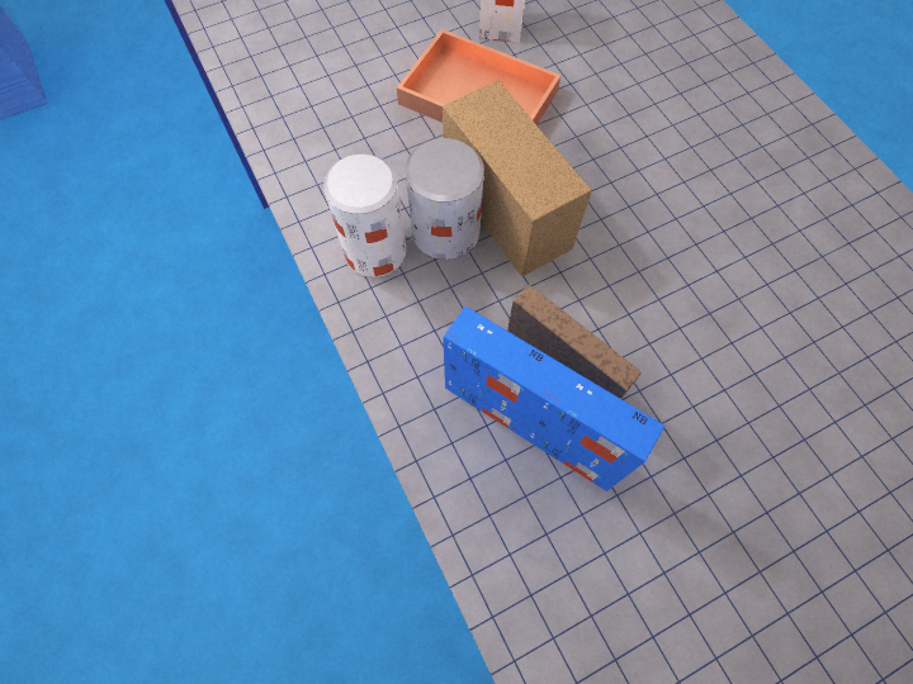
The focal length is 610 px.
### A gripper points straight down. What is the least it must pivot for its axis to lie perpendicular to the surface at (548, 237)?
90°

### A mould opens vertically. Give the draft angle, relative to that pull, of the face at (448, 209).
0°

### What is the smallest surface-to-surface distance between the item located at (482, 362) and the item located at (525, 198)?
11.5 cm

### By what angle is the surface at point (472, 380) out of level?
90°

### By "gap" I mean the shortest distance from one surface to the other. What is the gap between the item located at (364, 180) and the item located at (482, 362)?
12.5 cm

